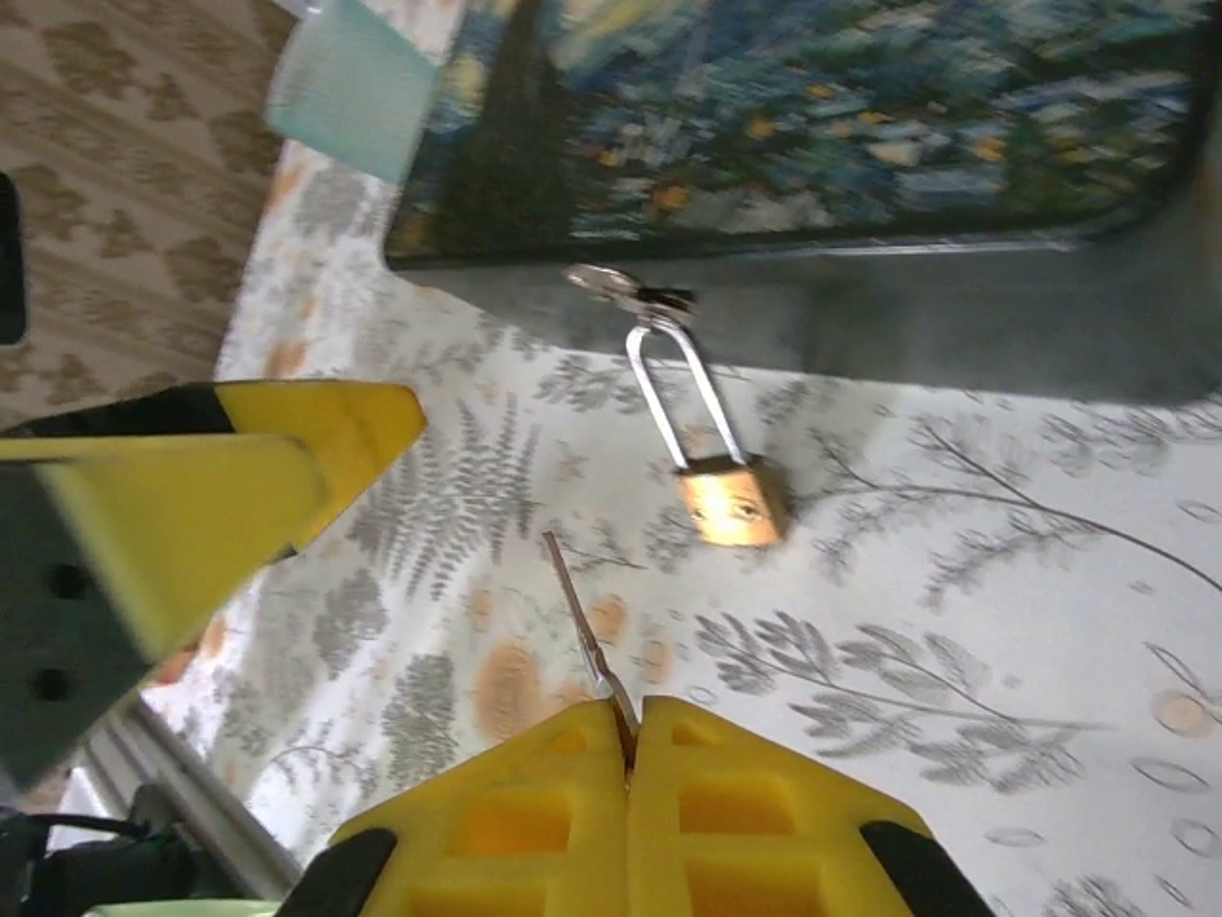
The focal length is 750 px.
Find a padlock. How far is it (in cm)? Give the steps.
Location: (732, 491)
Edges: (661, 314), (754, 544)
Size in pixels = √((754 - 661)² + (544 - 314)²) = 248 px
True size ≈ 7.2 cm
Depth = focal length · true size / size in pixels = 750 · 7.2 / 248 = 21.8 cm
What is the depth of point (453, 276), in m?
0.24
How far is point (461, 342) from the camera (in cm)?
38.2
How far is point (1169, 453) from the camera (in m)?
0.16
